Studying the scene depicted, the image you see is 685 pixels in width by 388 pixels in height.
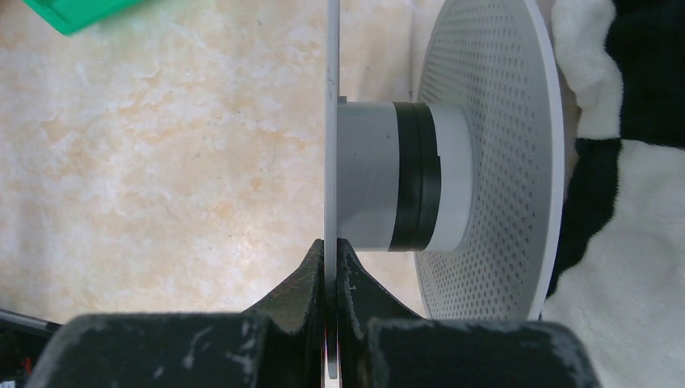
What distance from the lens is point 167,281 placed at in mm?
390

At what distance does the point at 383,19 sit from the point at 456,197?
211 mm

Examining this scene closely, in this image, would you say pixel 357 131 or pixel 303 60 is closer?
pixel 357 131

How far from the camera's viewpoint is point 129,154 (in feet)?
1.25

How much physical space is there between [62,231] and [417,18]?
464mm

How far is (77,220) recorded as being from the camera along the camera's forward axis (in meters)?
0.41

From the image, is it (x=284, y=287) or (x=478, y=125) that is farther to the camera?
(x=478, y=125)

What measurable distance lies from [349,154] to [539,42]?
0.08 metres

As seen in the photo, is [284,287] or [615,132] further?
[615,132]

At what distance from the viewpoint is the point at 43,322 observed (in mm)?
446

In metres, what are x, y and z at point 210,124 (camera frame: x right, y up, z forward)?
(-0.134, 0.072, 0.352)

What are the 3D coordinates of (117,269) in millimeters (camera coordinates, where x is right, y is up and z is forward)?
(-264, -86, 405)

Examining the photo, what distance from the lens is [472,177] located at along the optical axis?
15.4 cm

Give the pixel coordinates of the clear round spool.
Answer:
(388, 186)

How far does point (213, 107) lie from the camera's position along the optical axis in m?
0.35

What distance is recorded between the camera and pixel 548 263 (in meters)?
0.10

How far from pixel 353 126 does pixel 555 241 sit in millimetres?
91

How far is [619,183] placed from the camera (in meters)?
0.22
